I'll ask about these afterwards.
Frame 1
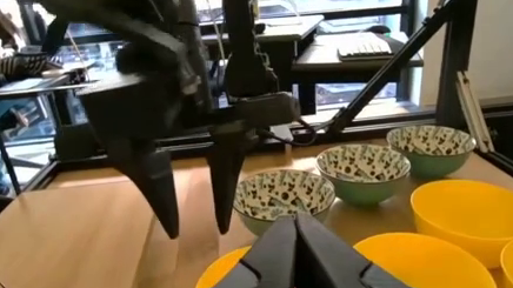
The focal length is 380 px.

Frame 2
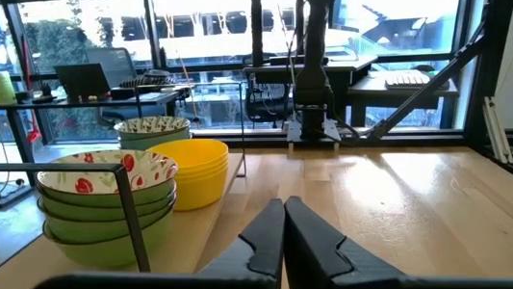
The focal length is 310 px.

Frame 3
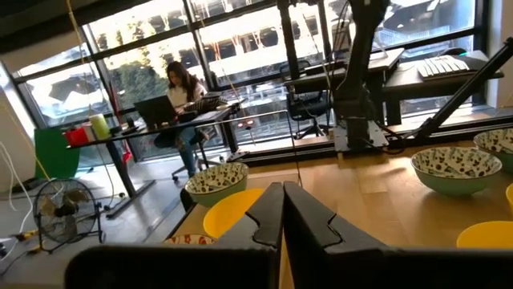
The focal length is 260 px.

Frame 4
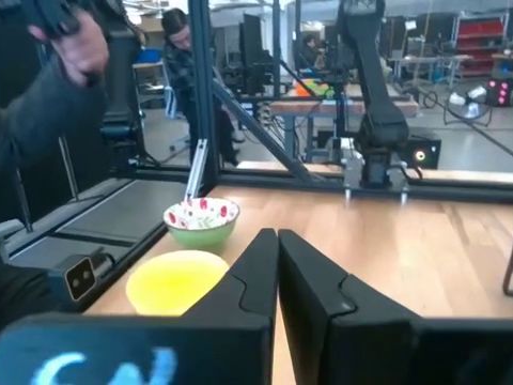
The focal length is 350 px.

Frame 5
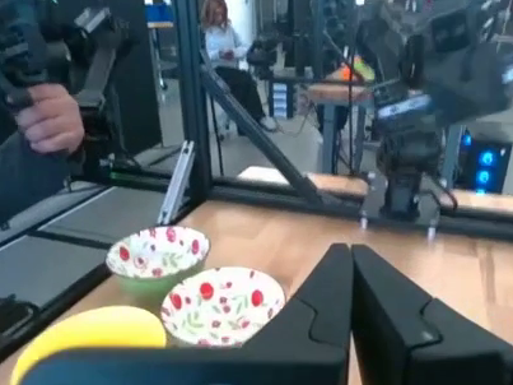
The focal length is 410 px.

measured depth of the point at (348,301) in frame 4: 63 mm.
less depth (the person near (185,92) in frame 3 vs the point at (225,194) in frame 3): The point at (225,194) in frame 3.
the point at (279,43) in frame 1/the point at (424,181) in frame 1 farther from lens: The point at (279,43) in frame 1.
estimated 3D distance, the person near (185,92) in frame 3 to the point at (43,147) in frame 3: 2008 mm.
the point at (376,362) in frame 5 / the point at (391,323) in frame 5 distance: 16 mm.
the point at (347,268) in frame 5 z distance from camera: 86 mm.
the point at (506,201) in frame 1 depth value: 415 mm.
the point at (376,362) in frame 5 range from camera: 76 mm.
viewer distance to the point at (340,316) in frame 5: 65 mm.
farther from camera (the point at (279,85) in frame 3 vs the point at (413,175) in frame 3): The point at (279,85) in frame 3.
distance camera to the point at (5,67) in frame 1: 1928 mm.
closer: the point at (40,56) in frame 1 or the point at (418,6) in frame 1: The point at (40,56) in frame 1.
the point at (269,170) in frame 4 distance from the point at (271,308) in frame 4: 863 mm.
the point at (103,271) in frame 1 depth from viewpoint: 345 mm.
